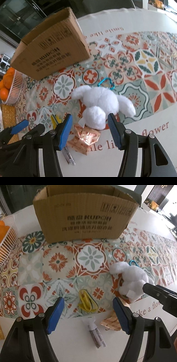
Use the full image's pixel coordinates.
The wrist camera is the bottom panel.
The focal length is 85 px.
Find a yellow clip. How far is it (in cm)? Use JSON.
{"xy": [87, 303], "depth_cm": 18.2}
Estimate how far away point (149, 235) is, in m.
0.310
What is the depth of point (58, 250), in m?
0.225
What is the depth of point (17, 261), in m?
0.200
